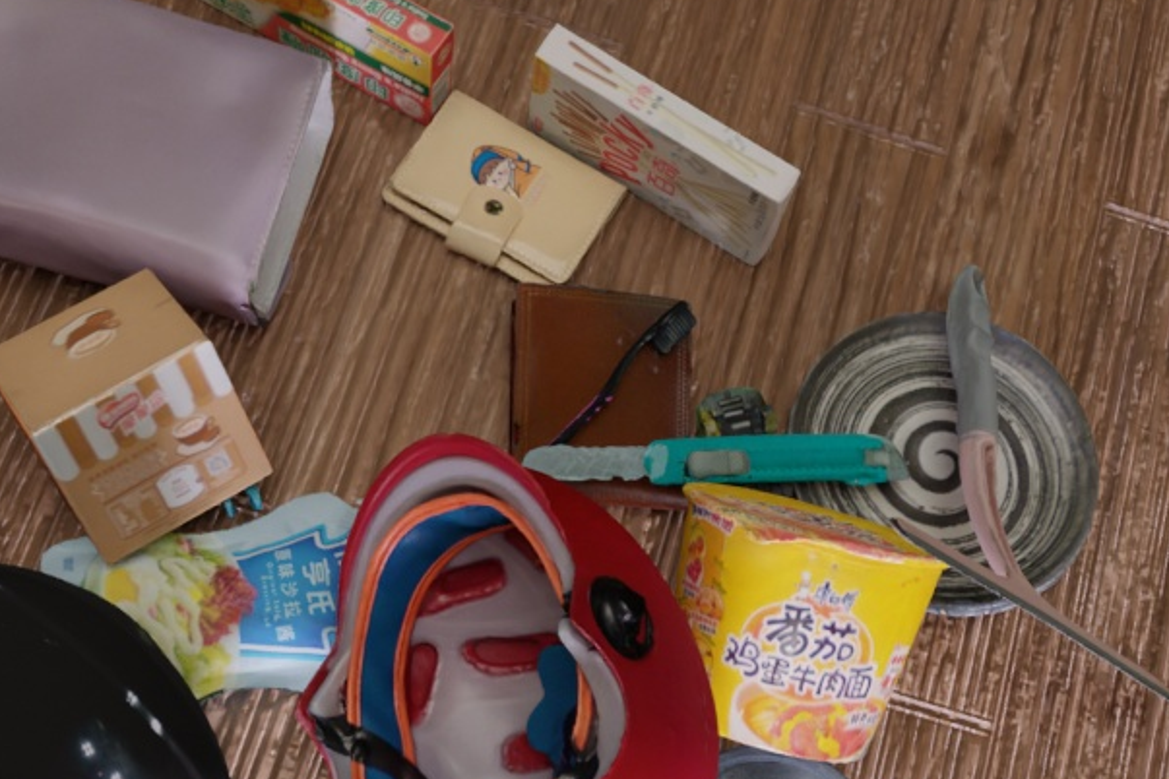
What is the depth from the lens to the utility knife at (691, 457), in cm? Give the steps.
Edge pixels: (523, 459), (903, 459)
True size across the view ≈ 19.9 cm
Apparent size = 903 - 523 = 380 px
Focal length ≈ 1780 px
Distance from the camera = focal length * true size / apparent size = 1780 * 19.9 / 380 = 93.2 cm
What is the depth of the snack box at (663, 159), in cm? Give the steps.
Edge pixels: (532, 70), (781, 222)
True size across the view ≈ 16.2 cm
Apparent size = sqrt((781 - 532)^2 + (222 - 70)^2) = 292 px
Distance from the camera = focal length * true size / apparent size = 1780 * 16.2 / 292 = 98.8 cm
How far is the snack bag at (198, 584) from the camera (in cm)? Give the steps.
Edge pixels: (40, 570), (355, 511)
True size across the view ≈ 16.1 cm
Apparent size = sqrt((355 - 40)^2 + (570 - 511)^2) = 320 px
Distance from the camera = focal length * true size / apparent size = 1780 * 16.1 / 320 = 89.6 cm
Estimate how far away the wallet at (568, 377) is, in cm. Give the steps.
Edge pixels: (601, 289), (601, 503)
True size across the view ≈ 11.6 cm
Apparent size = 503 - 289 = 214 px
Distance from the camera = focal length * true size / apparent size = 1780 * 11.6 / 214 = 96.5 cm
